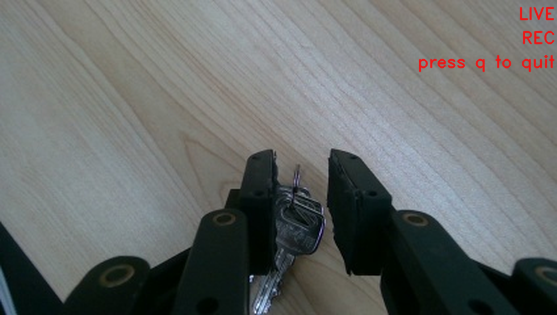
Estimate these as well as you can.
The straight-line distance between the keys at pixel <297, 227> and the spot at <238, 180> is 3.6 cm.
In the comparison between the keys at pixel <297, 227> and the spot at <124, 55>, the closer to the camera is the keys at pixel <297, 227>.
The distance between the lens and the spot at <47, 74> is 14.8 cm.
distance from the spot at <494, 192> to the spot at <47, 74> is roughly 22.6 cm
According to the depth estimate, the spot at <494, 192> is 12.7 cm from the camera.
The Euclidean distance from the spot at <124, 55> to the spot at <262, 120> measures 7.9 cm.
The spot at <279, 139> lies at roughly 13.6 cm from the camera.
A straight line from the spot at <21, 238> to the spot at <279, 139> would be 14.0 cm long.
